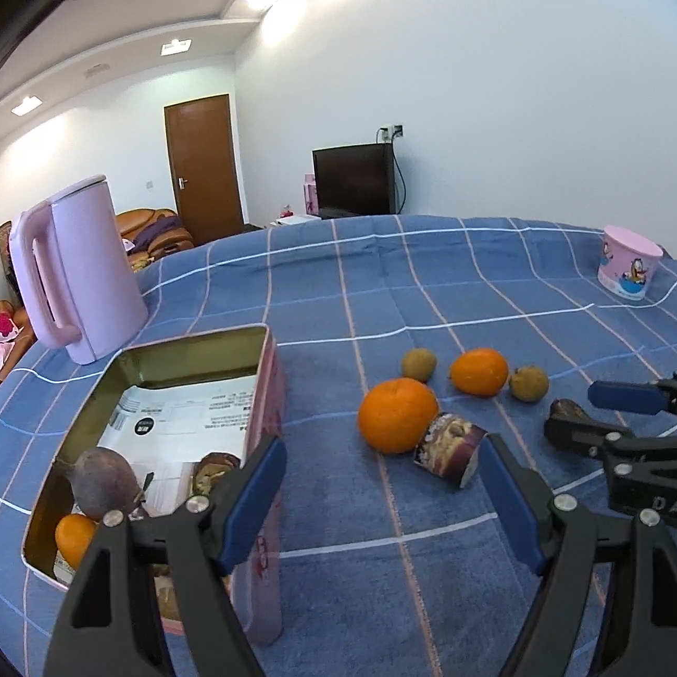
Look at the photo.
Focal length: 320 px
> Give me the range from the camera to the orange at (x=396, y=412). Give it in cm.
Somewhere near 16.5 cm.
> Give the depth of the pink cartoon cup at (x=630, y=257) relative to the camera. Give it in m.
Roughly 0.317 m.
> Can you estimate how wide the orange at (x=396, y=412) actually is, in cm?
My estimate is 3.8 cm.
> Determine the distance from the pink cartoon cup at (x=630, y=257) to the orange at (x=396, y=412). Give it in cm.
39.9 cm
